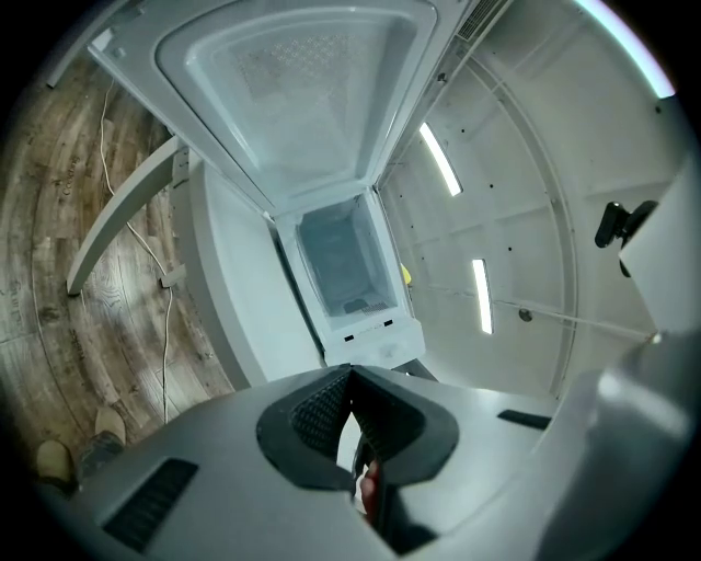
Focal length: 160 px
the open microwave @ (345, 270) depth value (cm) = 62.1
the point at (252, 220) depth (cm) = 25.9
